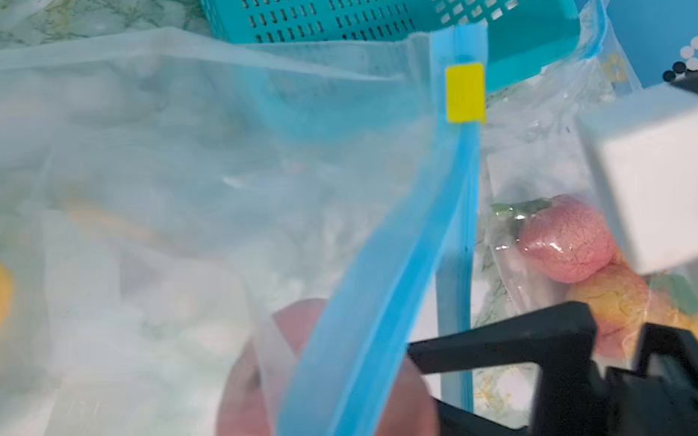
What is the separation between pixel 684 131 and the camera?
9.1 cm

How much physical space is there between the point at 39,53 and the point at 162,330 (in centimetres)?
17.7

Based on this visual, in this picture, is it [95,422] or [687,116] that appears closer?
[687,116]

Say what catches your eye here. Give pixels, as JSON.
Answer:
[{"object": "clear plastic zip-top bag", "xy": [19, 148]}, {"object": "yellow slider", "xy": [465, 92]}]

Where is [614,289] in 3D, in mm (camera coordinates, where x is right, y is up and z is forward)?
(197, -47, 412)

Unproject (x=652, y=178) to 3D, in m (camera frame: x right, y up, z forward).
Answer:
(0.052, 0.007, 0.094)

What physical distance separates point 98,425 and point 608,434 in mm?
241

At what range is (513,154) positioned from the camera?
1.519ft

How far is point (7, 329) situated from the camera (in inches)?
10.01

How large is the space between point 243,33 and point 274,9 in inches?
5.45

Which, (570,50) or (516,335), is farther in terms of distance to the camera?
(570,50)

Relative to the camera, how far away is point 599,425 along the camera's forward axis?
0.175 meters

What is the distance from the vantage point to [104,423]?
0.272 meters

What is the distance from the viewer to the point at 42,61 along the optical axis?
0.283m

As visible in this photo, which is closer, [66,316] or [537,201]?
[66,316]

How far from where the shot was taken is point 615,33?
0.563 meters

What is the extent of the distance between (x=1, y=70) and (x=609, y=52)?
56.6cm

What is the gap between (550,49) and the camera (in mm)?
345
